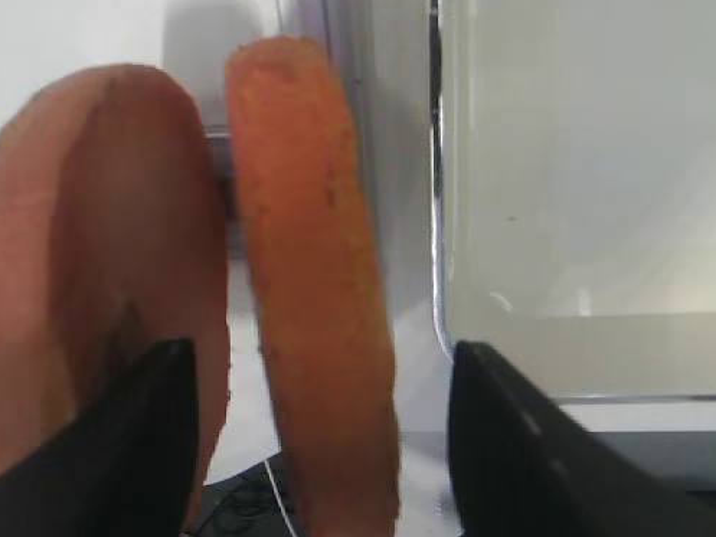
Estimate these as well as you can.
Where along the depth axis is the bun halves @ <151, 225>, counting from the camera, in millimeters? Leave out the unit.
129
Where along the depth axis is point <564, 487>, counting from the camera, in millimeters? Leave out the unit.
78
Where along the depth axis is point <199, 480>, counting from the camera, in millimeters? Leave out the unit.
146
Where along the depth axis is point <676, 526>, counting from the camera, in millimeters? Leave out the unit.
71
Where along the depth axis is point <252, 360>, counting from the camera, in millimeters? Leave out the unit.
219
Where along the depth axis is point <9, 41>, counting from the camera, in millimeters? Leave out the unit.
167
